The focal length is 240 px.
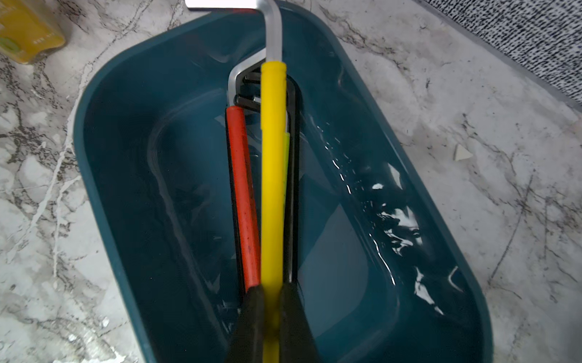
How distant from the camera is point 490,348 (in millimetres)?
137

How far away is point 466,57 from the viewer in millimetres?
245

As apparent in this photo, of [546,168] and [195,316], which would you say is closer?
[195,316]

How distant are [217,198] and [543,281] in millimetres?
273

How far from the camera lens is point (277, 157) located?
0.084 meters

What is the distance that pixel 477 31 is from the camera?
0.234 metres

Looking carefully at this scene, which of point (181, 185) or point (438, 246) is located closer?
point (438, 246)

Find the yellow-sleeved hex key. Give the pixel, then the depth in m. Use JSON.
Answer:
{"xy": [273, 163], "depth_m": 0.084}

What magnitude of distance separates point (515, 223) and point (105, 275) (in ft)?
1.093

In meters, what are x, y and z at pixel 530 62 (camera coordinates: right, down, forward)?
(0.215, -0.101, 0.232)

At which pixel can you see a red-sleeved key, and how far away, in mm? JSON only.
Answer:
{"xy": [244, 197], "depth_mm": 173}

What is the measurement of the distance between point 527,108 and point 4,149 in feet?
1.508

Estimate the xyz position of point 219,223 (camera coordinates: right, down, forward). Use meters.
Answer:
(-0.056, 0.030, 0.186)

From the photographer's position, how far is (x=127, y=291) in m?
0.119

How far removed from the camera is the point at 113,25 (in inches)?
7.79

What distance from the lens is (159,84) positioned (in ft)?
0.544

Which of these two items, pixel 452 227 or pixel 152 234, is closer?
pixel 152 234

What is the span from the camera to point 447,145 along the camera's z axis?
229 millimetres

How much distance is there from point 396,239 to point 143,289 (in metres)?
0.162

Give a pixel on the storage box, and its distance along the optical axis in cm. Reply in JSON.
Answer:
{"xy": [112, 186], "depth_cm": 13.2}
